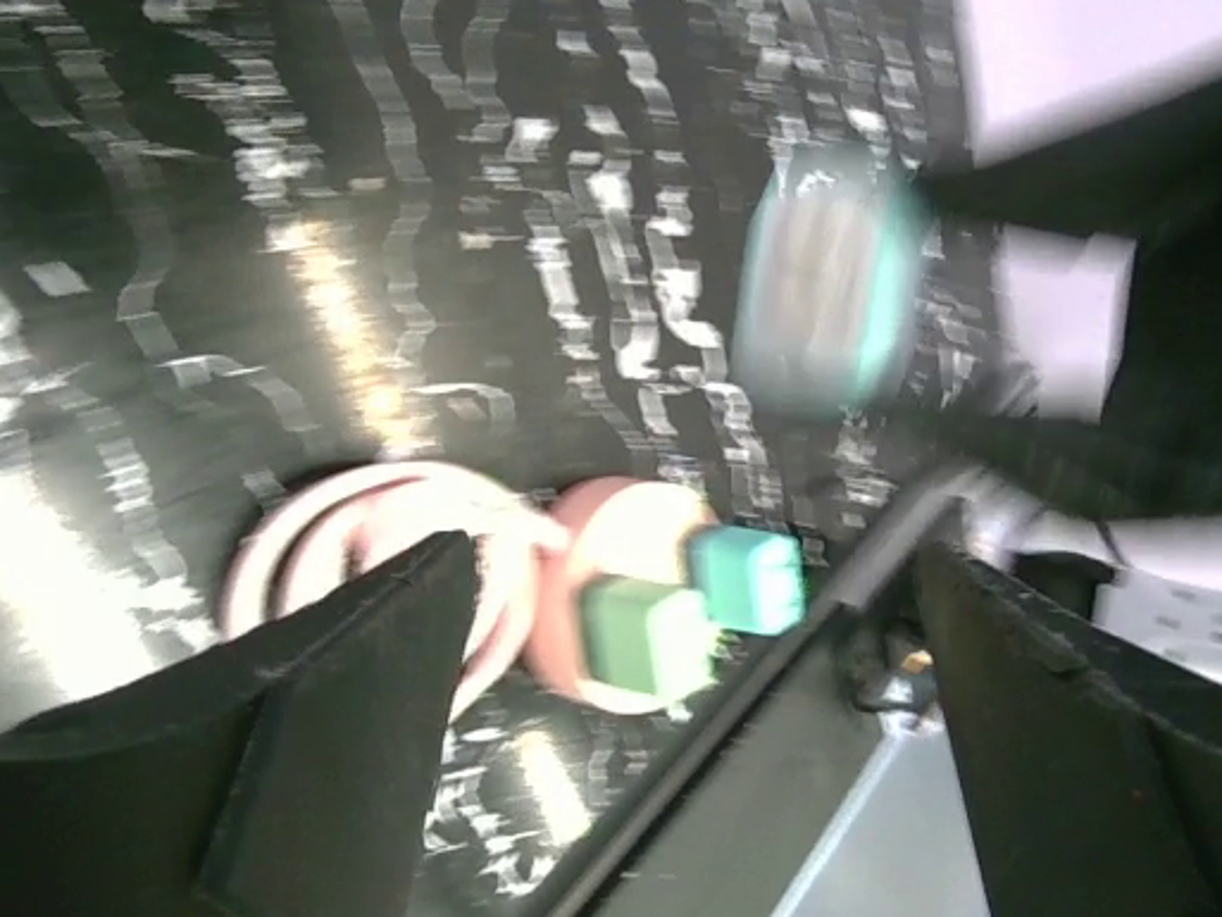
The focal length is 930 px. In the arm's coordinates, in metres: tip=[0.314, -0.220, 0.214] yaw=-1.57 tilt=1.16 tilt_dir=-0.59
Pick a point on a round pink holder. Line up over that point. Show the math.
Round pink holder: at (363, 515)
Where the gripper would land: (164, 491)
Offset right in the picture ≈ 0.056 m
Offset up in the picture ≈ -0.009 m
Picture right, in the arm's axes = (cos(yaw), sin(yaw)) = (cos(-1.57), sin(-1.57)) = (0.001, -1.000)
Picture up, in the arm's axes = (-sin(yaw), cos(yaw)) = (1.000, 0.001)
Move = offset right × picture right + offset up × picture up = 0.056 × (0.001, -1.000) + (-0.009) × (1.000, 0.001) = (-0.009, -0.056) m
Target = tip + move = (0.314, -0.220) + (-0.009, -0.056) = (0.305, -0.276) m
Length of the move = √((-0.009)² + (-0.056)²) = 0.057 m
Lined up before moving (within 0.02 m)? 0.057 ≥ 0.02, so no
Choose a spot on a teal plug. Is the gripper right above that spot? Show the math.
Teal plug: at (749, 579)
Where the gripper would land: (164, 491)
Offset right in the picture ≈ 0.203 m
Offset up in the picture ≈ -0.042 m
Picture right, in the arm's axes = (cos(yaw), sin(yaw)) = (cos(-1.57), sin(-1.57)) = (0.001, -1.000)
Picture up, in the arm's axes = (-sin(yaw), cos(yaw)) = (1.000, 0.001)
Move = offset right × picture right + offset up × picture up = 0.203 × (0.001, -1.000) + (-0.042) × (1.000, 0.001) = (-0.042, -0.203) m
Target = tip + move = (0.314, -0.220) + (-0.042, -0.203) = (0.272, -0.423) m
Length of the move = √((-0.042)² + (-0.203)²) = 0.207 m
Lined up (within 0.02 m)? 0.207 ≥ 0.02, so no
